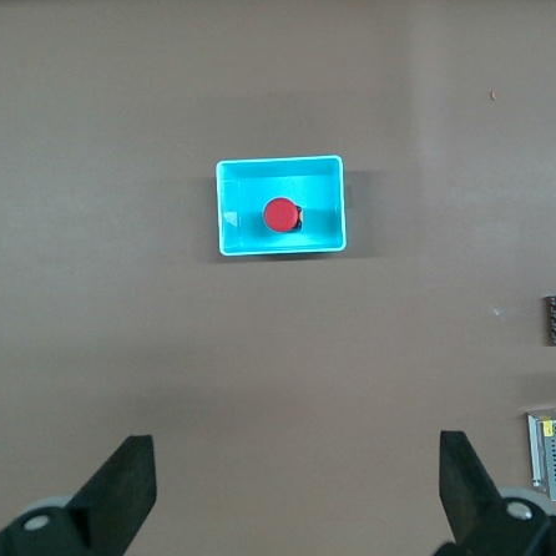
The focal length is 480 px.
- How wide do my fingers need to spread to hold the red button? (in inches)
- about 1.5 inches
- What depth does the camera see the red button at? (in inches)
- about 21.2 inches
